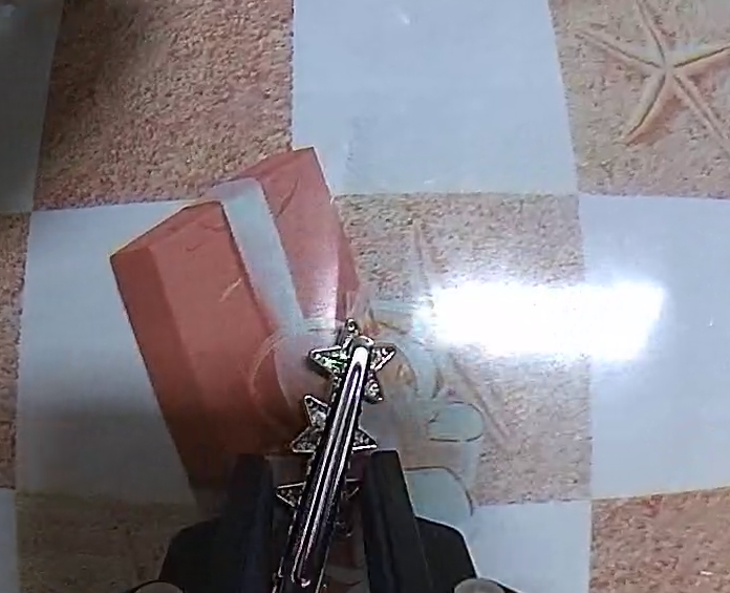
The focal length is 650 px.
(1) Which of point (254, 94) and the silver star-studded hair clip located at (329, 490) is at the greater distance from the camera?
Solution: point (254, 94)
(2) Camera-to-point (510, 47) range in millimetres? Leave out the unit.
Solution: 147
(3) distance camera point (155, 439)
[millimetres] Leave out the unit.
Solution: 131
(4) Point (253, 356) is how far from the camera in millimetres? Leave out the unit.
Solution: 134
